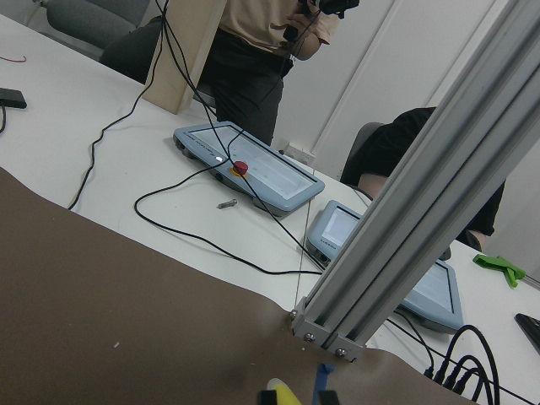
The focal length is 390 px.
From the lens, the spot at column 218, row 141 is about 85.5 cm away.
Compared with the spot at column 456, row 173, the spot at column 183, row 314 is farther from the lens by 5.4 cm.
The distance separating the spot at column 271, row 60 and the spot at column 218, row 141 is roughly 54.4 cm.
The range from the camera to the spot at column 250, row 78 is 123.6 cm.
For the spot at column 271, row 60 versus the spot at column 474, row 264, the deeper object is the spot at column 271, row 60.
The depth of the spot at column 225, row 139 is 88.0 cm.
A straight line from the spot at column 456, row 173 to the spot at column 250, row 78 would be 104.8 cm long.
